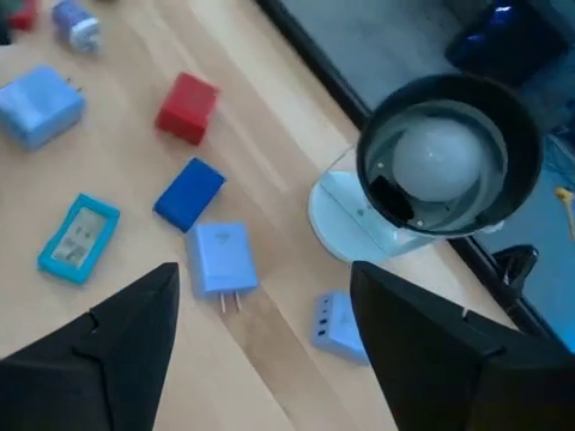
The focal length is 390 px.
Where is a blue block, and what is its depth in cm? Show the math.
Pixel: (36, 105)
Endpoints: (3, 129), (69, 85)
Size in the image = sqrt((69 - 3)**2 + (129 - 85)**2) = 79 px
Real size ~ 6.1 cm
Depth = focal length * real size / size in the image = 390 * 6.1 / 79 = 30.1 cm
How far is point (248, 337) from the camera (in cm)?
31.2
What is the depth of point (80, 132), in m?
0.33
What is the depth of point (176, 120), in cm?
35.1
